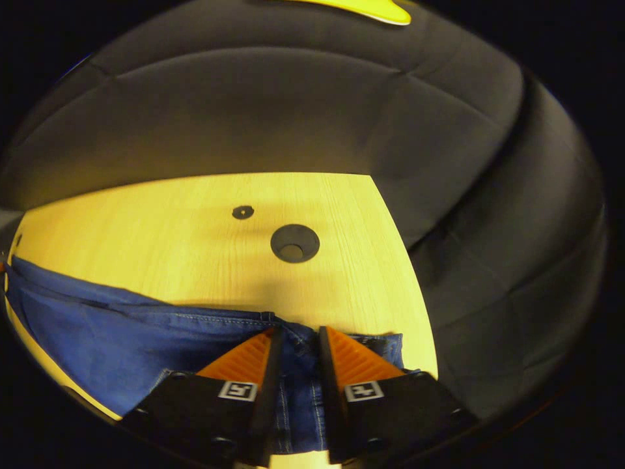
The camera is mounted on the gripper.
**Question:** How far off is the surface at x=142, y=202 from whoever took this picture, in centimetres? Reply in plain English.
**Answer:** Looking through the camera, the surface at x=142, y=202 is about 22.1cm away.

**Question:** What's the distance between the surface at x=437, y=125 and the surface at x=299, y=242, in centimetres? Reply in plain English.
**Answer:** As the crow flies, the surface at x=437, y=125 to the surface at x=299, y=242 is 26.4cm.

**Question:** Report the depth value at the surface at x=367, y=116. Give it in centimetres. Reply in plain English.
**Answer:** Along the camera's viewing axis, the surface at x=367, y=116 is 20.8cm out.

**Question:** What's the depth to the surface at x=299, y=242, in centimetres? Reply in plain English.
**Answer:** Relative to the camera, the surface at x=299, y=242 sits at a depth of 22.4cm.

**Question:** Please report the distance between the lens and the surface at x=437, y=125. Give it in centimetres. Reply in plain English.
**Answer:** Along the camera's viewing axis, the surface at x=437, y=125 is 21.4cm out.

